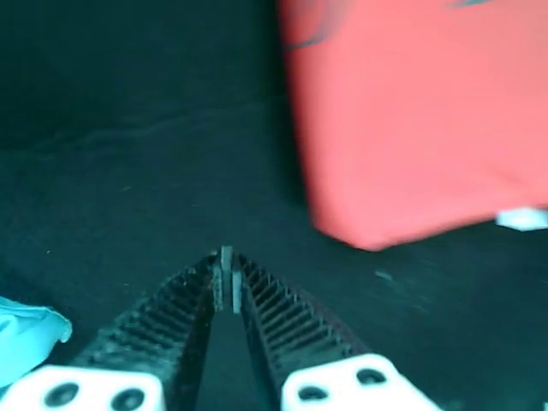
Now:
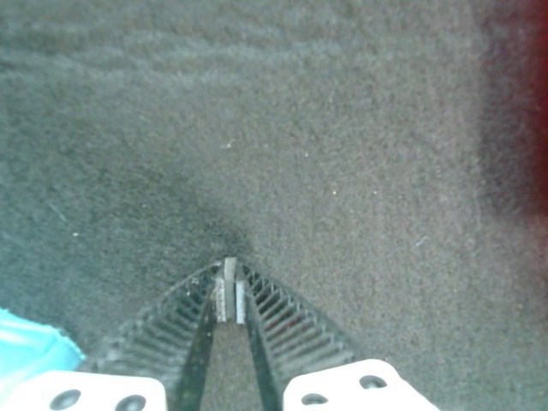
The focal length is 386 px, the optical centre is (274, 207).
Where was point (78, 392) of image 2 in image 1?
on the gripper
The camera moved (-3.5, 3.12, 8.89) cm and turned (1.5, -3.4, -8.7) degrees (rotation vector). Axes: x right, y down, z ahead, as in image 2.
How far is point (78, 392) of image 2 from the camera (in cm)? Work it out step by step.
Same point in image 1: it moves with the camera, so can't triangulate
Depth ≈ 7.1 cm
